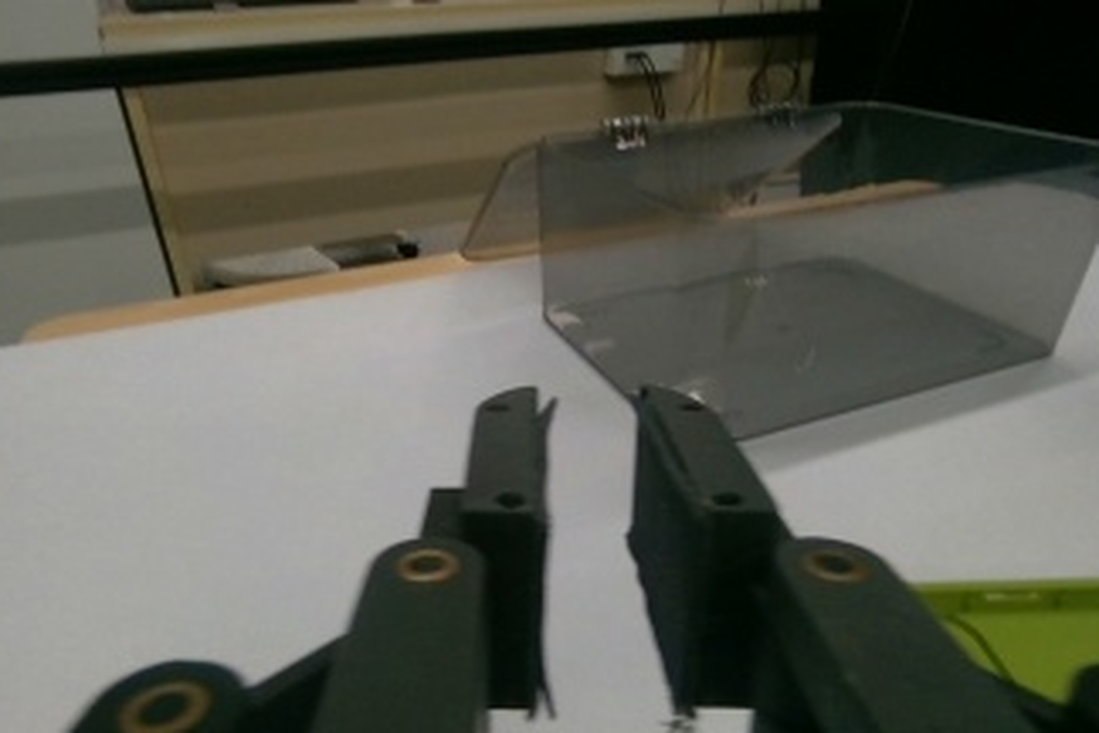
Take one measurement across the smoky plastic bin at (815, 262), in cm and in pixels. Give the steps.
Real size ≈ 26.0 cm
Opposite edges: (543, 293), (1097, 243)
Size in pixels = √((1097 − 543)² + (293 − 243)²) = 556 px
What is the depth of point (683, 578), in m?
0.080
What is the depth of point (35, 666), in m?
0.222
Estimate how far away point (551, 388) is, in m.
0.356
